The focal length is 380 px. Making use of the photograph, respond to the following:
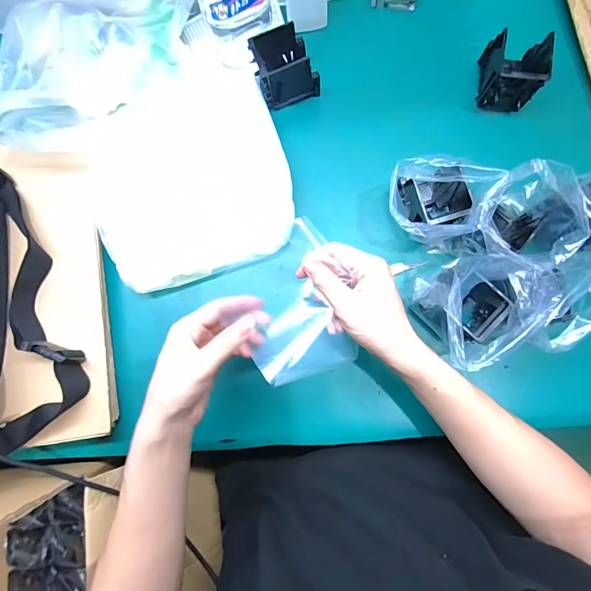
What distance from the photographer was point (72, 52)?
0.43 meters

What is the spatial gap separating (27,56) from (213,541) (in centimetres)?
66.0

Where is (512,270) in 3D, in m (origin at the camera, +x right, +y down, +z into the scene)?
(0.224, -0.026, 0.387)

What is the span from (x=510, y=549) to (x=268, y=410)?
26.4 cm

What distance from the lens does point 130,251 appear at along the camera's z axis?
458mm

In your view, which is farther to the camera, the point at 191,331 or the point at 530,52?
the point at 530,52

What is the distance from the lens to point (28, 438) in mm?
420

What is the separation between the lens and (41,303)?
1.478 feet

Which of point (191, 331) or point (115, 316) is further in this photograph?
point (115, 316)

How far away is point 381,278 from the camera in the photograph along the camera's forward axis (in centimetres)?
33.9

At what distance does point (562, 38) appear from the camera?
47.8cm

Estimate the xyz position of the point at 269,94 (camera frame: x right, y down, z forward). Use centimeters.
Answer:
(-3.4, -25.9, 48.3)

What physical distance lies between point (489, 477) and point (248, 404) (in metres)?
0.27

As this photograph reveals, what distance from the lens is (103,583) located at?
331mm

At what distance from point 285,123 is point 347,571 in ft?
1.65

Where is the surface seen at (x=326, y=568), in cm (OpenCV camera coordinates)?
(2.4, 21.5, 29.5)

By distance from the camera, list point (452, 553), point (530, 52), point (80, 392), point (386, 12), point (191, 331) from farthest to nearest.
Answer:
1. point (386, 12)
2. point (530, 52)
3. point (80, 392)
4. point (191, 331)
5. point (452, 553)

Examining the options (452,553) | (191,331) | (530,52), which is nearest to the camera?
(452,553)

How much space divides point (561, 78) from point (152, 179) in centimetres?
53.6

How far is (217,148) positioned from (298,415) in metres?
0.37

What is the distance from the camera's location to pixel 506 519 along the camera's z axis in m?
0.35

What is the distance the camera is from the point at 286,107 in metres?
0.52
